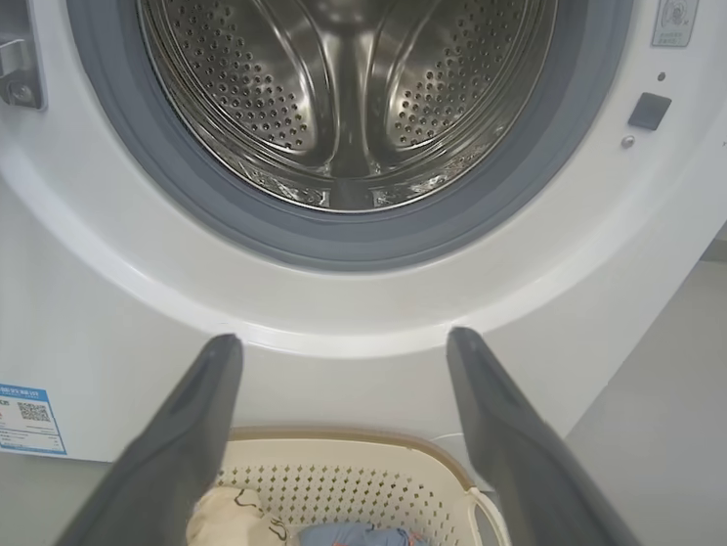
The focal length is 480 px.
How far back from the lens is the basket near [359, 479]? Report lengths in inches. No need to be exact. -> About 19 inches from the camera.
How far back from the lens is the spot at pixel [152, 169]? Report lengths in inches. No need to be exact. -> About 13 inches from the camera.
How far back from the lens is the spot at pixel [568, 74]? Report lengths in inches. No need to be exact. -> About 12 inches from the camera.
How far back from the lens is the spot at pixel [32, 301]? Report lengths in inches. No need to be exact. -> About 14 inches from the camera.
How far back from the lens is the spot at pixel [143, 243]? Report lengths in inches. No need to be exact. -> About 14 inches from the camera.
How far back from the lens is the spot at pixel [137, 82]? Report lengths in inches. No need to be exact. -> About 12 inches from the camera.
